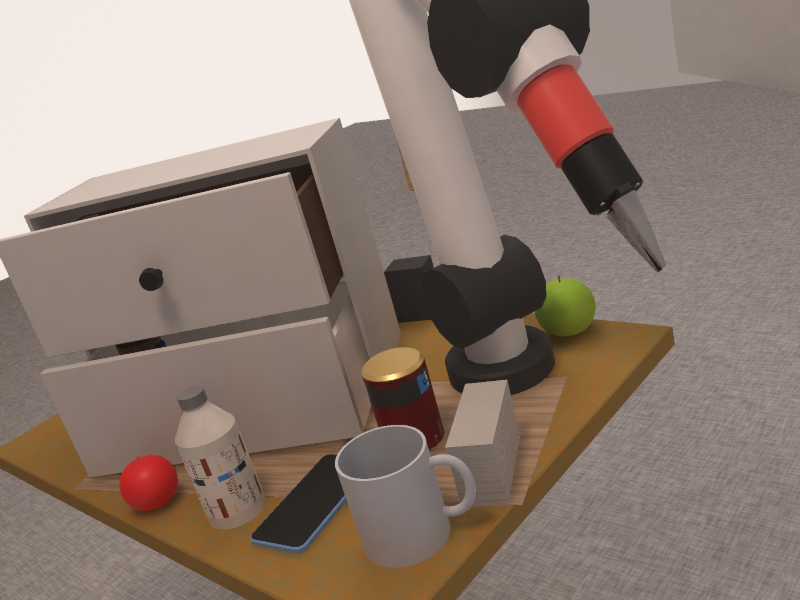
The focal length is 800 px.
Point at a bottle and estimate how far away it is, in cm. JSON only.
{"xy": [217, 461], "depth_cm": 85.2}
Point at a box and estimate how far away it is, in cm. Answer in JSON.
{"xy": [408, 287], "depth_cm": 125.1}
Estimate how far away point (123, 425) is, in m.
1.017
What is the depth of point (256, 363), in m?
0.954
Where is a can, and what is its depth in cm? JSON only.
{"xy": [403, 392], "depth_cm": 88.4}
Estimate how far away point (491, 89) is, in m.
0.757
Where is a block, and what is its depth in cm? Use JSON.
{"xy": [485, 441], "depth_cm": 77.8}
